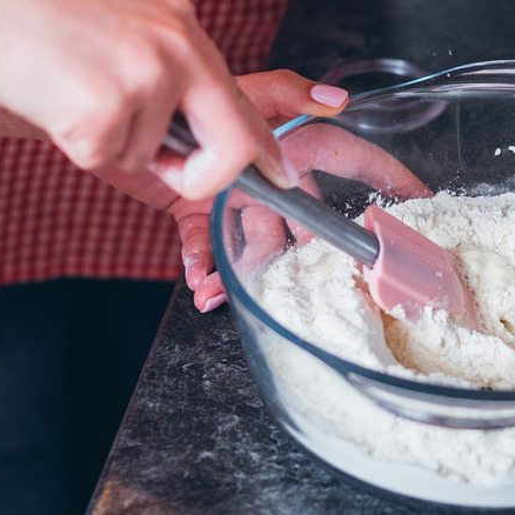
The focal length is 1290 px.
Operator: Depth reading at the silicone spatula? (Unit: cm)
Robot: 55.7
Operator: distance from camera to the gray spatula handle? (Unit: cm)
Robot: 52.4
